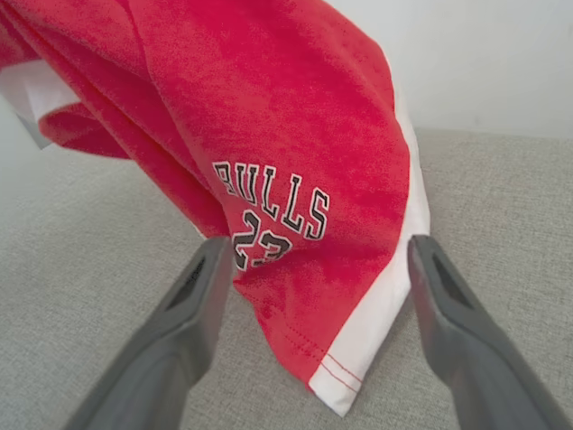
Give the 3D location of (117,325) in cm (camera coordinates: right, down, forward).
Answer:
(-9.8, 6.4, 26.9)

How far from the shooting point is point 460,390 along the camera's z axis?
0.07 m

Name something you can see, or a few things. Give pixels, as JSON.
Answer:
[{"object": "shorts", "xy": [288, 239]}]

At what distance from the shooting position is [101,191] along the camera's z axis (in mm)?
409

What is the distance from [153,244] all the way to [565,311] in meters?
0.26

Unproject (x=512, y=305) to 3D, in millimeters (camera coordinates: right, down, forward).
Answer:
(111, 45, 208)

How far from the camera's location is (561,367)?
0.18 meters

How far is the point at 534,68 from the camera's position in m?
0.42

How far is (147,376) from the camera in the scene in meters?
0.07

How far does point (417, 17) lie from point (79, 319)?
42.0 centimetres

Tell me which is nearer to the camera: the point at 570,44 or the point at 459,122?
the point at 570,44

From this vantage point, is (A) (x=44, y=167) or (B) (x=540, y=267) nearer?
(B) (x=540, y=267)

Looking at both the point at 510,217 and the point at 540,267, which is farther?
the point at 510,217

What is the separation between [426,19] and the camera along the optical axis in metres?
0.45

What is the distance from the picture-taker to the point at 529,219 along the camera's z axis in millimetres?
252

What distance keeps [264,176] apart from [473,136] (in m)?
0.23

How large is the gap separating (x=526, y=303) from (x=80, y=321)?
0.25 m

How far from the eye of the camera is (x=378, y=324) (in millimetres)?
202
